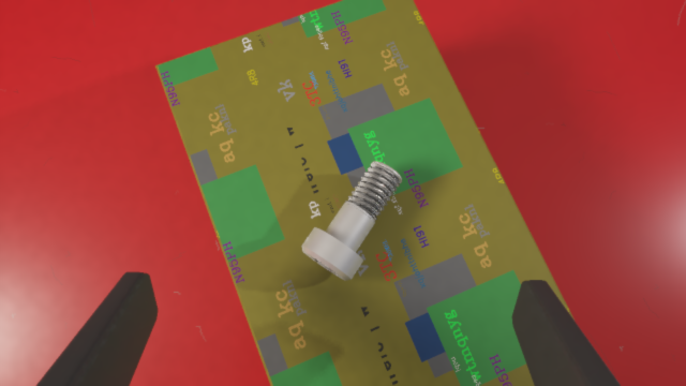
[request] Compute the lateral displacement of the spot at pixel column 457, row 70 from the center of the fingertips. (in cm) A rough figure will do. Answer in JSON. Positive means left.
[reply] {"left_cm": -6}
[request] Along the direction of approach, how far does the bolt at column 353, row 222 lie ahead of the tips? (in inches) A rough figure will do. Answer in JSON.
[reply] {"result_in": 1}
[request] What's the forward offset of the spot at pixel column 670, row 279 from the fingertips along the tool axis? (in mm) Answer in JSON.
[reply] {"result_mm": 81}
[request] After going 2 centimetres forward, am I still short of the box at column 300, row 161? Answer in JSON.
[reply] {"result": true}
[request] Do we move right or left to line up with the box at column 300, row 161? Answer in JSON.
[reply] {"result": "left"}
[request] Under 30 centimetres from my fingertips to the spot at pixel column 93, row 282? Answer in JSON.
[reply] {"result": true}
